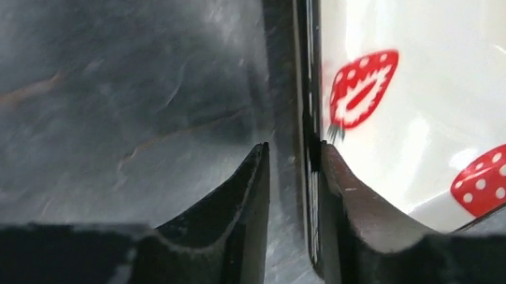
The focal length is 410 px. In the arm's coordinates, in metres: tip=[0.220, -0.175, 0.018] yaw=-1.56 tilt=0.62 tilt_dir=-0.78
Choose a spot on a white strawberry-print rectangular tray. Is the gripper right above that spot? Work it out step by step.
White strawberry-print rectangular tray: pixel (421, 47)
Where the gripper would land: (280, 138)
Error right in the image ≈ 0.065 m
Error up in the image ≈ 0.028 m
Image right, in the arm's axes = (cos(yaw), sin(yaw)) = (cos(-1.56), sin(-1.56)) = (0.011, -1.000)
Image up, in the arm's axes = (-sin(yaw), cos(yaw)) = (1.000, 0.011)
Move = error right × image right + error up × image up = 0.065 × (0.011, -1.000) + 0.028 × (1.000, 0.011) = (0.029, -0.065) m
New position = tip + move = (0.220, -0.175) + (0.029, -0.065) = (0.249, -0.240) m
Distance to move = √(0.029² + (-0.065)²) = 0.071 m
Lined up (within 0.02 m)? 0.071 ≥ 0.02, so no
